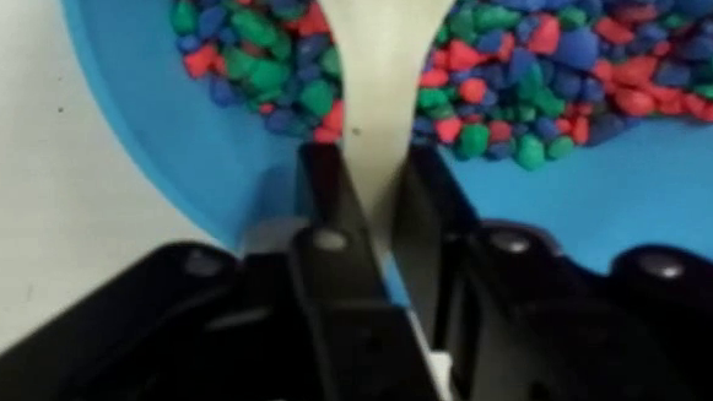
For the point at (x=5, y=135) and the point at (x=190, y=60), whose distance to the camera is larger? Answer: The point at (x=5, y=135)
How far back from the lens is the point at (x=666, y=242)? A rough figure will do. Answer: 0.21 m
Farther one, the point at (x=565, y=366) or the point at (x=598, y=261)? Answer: The point at (x=598, y=261)
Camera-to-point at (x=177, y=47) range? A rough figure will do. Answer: 0.17 m
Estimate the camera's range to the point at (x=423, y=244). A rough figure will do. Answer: 0.15 m
